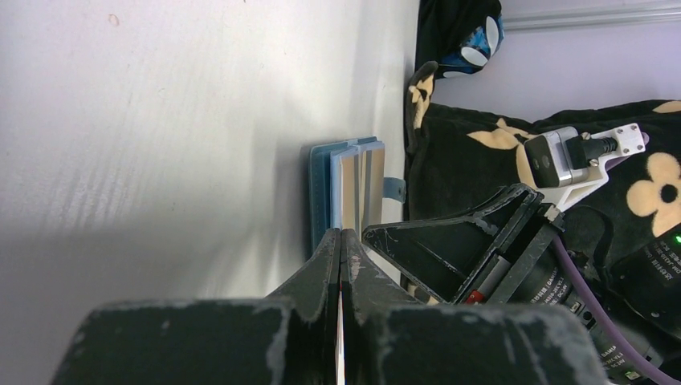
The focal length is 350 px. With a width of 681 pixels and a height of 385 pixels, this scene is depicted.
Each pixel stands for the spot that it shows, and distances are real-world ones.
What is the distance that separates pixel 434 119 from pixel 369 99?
259mm

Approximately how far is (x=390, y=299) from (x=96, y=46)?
91 millimetres

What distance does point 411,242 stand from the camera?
25.4 centimetres

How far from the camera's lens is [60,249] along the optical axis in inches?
3.05

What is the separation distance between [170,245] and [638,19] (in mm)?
970

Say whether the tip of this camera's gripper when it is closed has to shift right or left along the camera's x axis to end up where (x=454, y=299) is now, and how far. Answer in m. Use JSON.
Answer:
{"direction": "right", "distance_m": 0.078}

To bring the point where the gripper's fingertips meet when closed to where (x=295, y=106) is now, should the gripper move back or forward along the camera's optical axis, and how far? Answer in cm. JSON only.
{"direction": "forward", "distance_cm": 3.1}

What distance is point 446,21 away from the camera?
0.668 meters

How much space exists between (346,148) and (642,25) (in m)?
0.845

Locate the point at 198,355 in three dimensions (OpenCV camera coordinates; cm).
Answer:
(-1.3, 1.4, 3.0)

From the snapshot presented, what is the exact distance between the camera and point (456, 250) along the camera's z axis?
24.7 centimetres

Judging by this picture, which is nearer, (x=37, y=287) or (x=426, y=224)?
(x=37, y=287)

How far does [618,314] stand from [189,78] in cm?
28.2

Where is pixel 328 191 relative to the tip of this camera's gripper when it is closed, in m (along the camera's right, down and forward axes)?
(-0.008, -0.020, 0.047)

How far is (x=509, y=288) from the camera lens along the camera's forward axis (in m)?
0.229

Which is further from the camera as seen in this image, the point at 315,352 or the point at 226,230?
the point at 226,230

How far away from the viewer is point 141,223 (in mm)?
97

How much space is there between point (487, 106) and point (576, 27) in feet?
0.815

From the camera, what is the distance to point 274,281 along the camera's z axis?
170mm

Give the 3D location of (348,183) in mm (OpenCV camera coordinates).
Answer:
(2, -7, 221)

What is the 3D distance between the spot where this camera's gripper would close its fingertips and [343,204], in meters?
0.062

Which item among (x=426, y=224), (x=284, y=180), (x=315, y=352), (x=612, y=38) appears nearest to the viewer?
(x=315, y=352)

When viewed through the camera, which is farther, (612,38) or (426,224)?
(612,38)

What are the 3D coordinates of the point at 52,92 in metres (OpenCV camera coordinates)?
(-0.063, -0.022, 0.074)

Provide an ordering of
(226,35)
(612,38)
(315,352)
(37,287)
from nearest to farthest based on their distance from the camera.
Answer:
(315,352) < (37,287) < (226,35) < (612,38)

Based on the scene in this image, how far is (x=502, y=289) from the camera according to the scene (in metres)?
0.230

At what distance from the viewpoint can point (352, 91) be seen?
0.263 m
